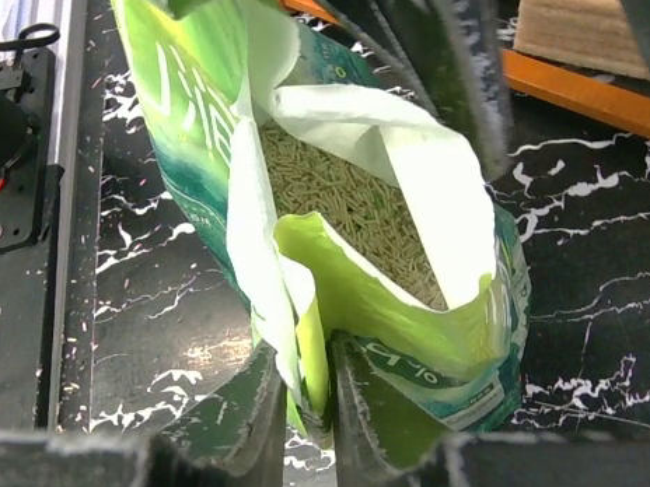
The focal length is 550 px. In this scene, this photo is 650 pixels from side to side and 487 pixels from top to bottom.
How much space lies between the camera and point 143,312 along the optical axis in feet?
1.25

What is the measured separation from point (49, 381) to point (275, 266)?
1.145ft

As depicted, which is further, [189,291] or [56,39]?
[56,39]

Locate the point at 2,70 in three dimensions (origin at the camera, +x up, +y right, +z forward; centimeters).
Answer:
(15.9, -29.8, 50.7)

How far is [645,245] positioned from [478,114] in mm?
250

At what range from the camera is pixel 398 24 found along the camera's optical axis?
0.12m

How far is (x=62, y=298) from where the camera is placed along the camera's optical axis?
41.0 centimetres

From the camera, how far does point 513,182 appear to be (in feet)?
1.11

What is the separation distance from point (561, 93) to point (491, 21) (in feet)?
0.86

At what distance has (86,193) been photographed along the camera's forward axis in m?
0.44

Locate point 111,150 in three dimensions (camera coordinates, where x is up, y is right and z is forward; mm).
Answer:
(75, -174, 447)

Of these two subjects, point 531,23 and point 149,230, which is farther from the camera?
point 149,230

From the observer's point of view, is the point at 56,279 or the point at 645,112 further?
the point at 56,279

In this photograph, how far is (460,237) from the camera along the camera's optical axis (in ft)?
0.37

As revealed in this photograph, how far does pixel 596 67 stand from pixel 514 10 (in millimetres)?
82

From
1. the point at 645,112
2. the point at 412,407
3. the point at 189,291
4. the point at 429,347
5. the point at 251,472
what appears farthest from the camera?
the point at 189,291

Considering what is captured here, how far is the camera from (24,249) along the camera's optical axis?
0.43 meters

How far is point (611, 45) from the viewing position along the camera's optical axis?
0.31 meters

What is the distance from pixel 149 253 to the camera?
397 mm

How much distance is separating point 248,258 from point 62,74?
47.0cm

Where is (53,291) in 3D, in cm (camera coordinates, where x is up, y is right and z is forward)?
(-3.7, -20.8, 41.5)

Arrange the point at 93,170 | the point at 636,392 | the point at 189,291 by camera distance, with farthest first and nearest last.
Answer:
the point at 93,170 → the point at 189,291 → the point at 636,392

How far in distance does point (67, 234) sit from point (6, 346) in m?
0.10
